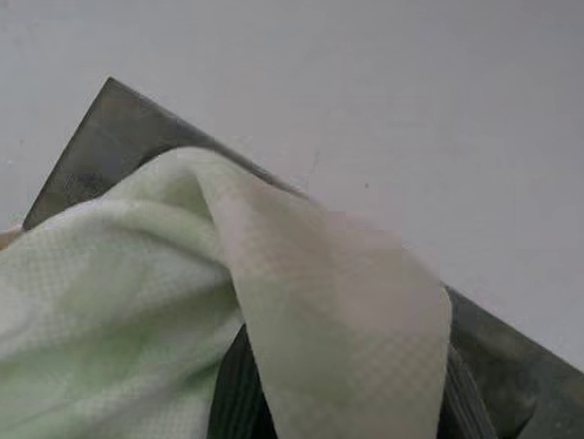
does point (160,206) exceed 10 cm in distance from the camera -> nope
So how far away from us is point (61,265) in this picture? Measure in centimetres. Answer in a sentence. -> Point (61,265) is at a depth of 8.0 cm.
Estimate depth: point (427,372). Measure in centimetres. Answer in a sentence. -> From the lens, point (427,372) is about 6.1 cm away.
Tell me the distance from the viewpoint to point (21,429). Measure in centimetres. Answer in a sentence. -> The distance between the lens and point (21,429) is 7.6 cm.
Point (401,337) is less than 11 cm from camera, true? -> yep
